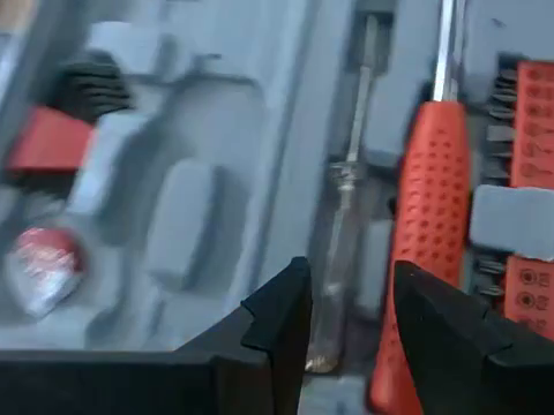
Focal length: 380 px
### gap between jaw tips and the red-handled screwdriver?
Something like 3.4 cm.

